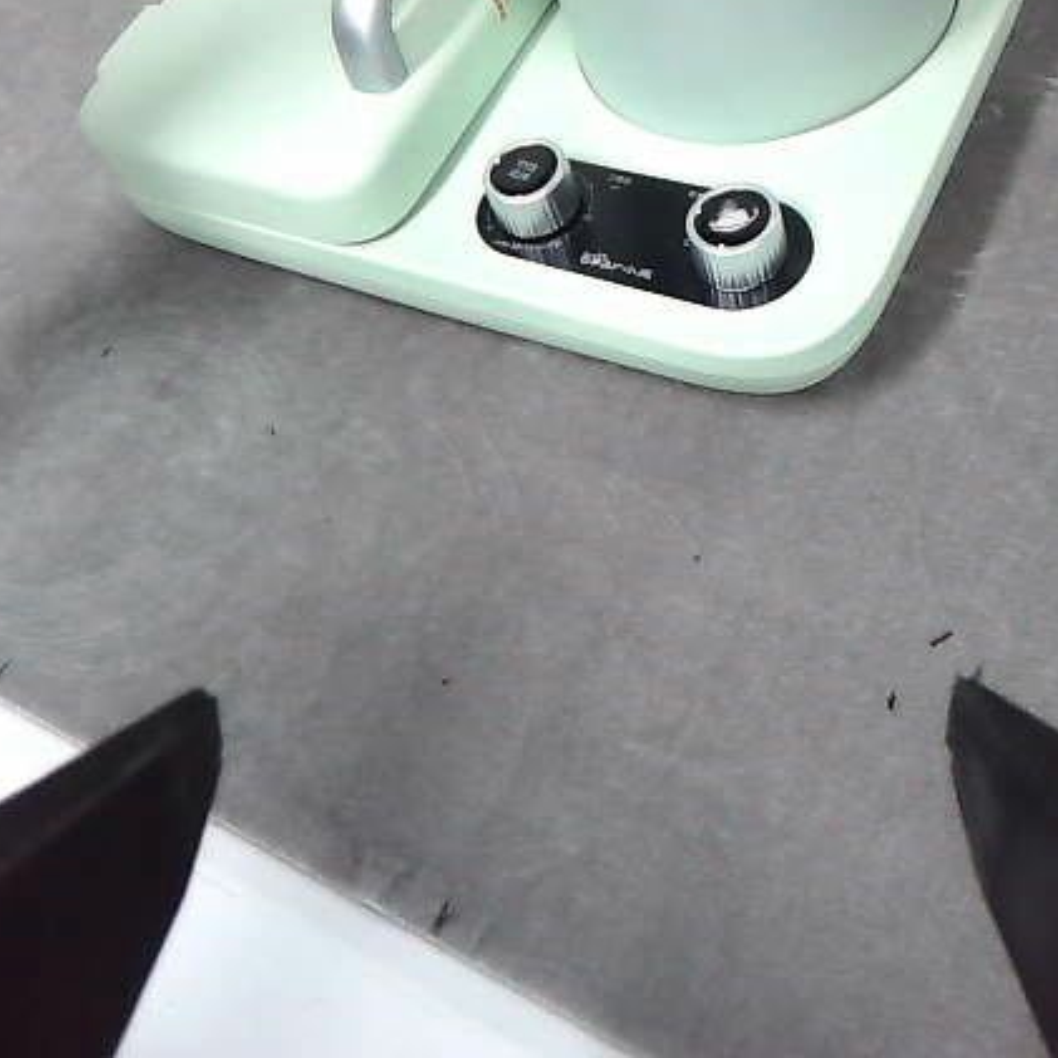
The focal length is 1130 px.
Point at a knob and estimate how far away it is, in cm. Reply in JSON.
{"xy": [531, 189], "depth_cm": 42.1}
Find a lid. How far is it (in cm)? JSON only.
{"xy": [224, 109], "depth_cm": 47.1}
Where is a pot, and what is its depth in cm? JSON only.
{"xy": [755, 28], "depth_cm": 38.6}
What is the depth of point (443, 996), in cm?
35.5
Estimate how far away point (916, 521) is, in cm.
39.7
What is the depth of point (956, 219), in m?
0.46
